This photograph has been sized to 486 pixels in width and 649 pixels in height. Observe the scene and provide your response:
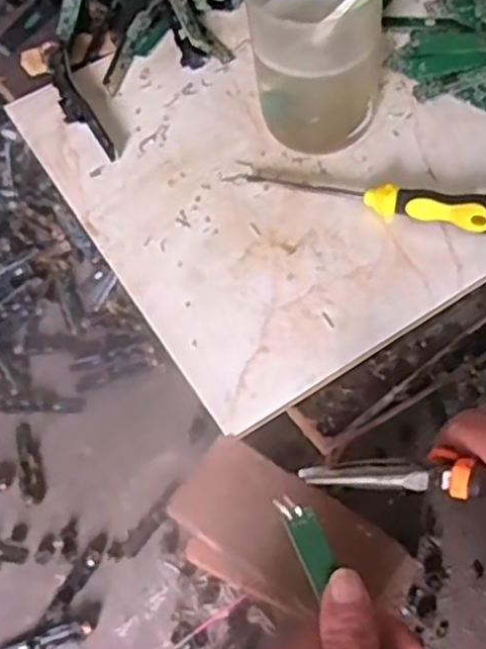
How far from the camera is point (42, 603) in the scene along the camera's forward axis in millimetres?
789

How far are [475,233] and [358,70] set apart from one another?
0.384 ft

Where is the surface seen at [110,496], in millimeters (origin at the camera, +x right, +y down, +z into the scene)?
(-145, 191, 849)

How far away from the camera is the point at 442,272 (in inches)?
17.22

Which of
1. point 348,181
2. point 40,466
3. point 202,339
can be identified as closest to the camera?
point 202,339

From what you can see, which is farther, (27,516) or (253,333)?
(27,516)

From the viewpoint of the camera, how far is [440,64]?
1.658ft

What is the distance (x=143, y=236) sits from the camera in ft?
1.53

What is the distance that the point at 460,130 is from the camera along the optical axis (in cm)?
48.8

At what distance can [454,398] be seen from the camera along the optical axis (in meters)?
0.86

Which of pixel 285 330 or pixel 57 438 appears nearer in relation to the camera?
pixel 285 330

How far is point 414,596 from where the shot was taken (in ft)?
2.47

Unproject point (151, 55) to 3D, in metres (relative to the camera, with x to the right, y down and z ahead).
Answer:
(-0.062, -0.184, 0.537)

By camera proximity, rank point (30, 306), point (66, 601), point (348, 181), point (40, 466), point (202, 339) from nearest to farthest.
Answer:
1. point (202, 339)
2. point (348, 181)
3. point (66, 601)
4. point (40, 466)
5. point (30, 306)

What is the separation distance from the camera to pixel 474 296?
43.9 cm

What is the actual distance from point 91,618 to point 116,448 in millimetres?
185

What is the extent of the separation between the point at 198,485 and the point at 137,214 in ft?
1.19

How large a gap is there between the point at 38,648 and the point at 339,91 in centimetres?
61.9

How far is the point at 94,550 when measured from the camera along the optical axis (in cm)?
80.8

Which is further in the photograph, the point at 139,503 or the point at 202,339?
the point at 139,503

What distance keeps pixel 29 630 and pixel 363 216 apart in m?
0.57

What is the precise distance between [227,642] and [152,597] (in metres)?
0.09

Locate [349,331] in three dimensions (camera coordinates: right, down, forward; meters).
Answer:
(0.060, 0.004, 0.424)
